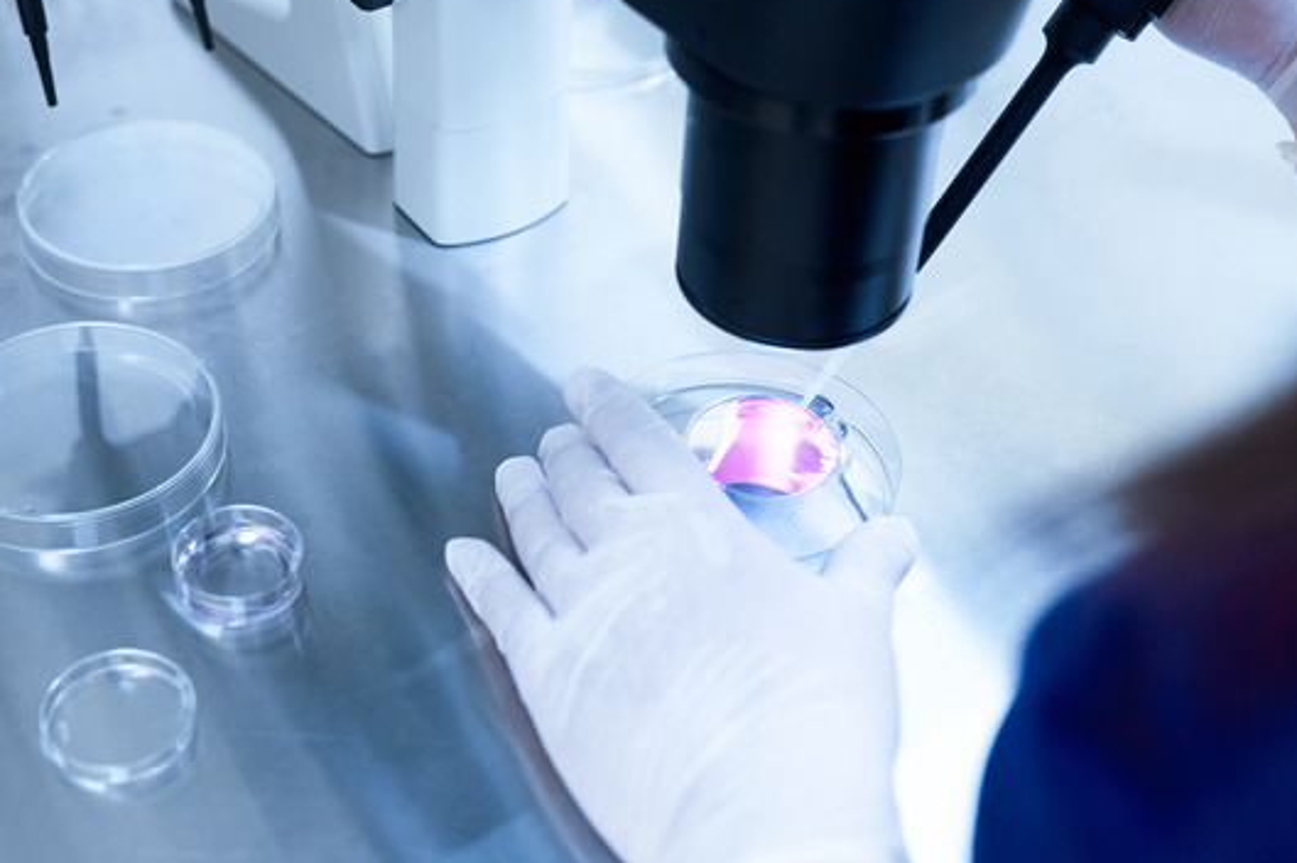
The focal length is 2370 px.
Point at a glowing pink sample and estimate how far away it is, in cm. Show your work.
Position in the image: (768, 444)
Edge pixels: (692, 427), (837, 459)
Size in the image = sqrt((837 - 692)^2 + (459 - 427)^2) = 148 px
Actual size: about 4.4 cm
Distance from the camera = focal length * actual size / size in the image = 2370 * 4.4 / 148 = 70.5 cm
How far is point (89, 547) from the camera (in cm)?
67.5
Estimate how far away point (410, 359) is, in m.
0.74
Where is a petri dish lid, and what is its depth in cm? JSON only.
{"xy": [74, 444], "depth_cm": 71.3}
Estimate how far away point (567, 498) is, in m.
0.67
